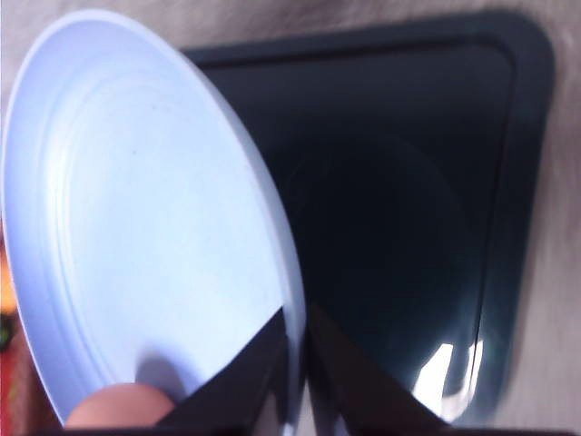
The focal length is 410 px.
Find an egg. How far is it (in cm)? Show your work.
Pixel: (123, 404)
Edges: (77, 406), (174, 404)
Span in the image = sqrt((174 - 77)**2 + (406 - 404)**2) = 97 px
Physical span ~ 4.2 cm
Distance from the camera = focal length * physical span / span in the image = 410 * 4.2 / 97 = 17.8 cm
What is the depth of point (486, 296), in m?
0.153
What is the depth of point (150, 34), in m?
0.114
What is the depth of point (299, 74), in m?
0.201
